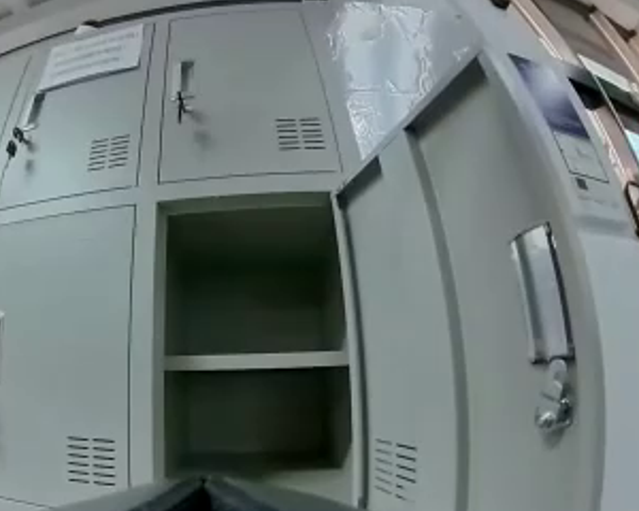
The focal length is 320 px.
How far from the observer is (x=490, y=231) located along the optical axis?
0.847 ft

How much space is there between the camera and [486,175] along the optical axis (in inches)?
10.34

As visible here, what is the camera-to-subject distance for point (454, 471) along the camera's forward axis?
23.2cm

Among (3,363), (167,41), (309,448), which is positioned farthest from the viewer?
(309,448)

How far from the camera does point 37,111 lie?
425 mm

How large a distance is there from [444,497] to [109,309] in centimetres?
40.8

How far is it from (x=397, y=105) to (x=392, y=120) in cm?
4.5

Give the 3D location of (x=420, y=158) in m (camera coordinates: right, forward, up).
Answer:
(0.100, 0.327, 0.094)

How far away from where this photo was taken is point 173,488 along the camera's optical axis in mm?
78

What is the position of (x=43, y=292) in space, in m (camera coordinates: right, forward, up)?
(-0.360, 0.321, -0.039)

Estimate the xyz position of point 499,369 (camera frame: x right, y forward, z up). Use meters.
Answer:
(0.139, 0.234, -0.079)

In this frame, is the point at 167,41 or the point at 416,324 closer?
the point at 416,324

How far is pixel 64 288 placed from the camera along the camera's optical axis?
330mm

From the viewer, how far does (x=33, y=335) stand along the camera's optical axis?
0.298 metres

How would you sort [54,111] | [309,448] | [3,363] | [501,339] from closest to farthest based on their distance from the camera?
[501,339] < [3,363] < [54,111] < [309,448]

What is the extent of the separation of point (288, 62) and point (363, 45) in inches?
8.86

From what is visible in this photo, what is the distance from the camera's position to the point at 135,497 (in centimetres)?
6.4

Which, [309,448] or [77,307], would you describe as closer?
[77,307]

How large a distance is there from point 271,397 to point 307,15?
32.42 inches

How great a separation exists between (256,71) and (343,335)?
1.574 feet

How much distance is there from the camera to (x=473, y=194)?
0.274 m

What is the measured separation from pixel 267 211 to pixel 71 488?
463 millimetres

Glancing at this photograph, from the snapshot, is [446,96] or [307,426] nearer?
[446,96]
